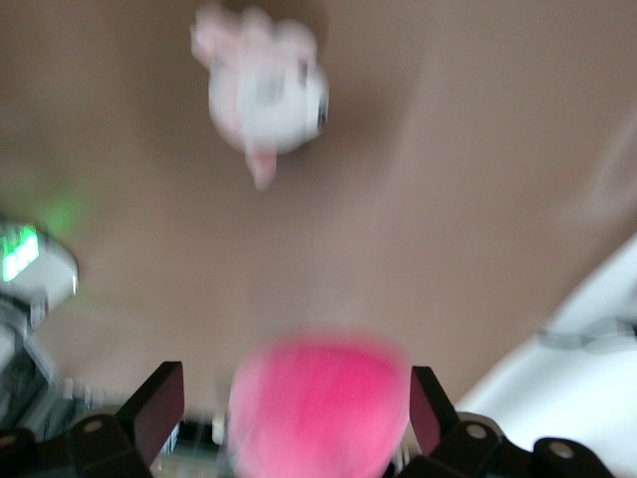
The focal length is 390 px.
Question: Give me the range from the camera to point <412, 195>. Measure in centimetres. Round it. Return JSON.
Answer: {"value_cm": 56}

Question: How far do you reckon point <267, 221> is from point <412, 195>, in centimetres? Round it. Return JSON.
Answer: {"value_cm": 23}

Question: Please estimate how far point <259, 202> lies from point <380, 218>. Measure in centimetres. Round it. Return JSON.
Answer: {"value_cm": 19}

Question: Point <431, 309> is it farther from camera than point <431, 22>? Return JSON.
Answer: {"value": true}

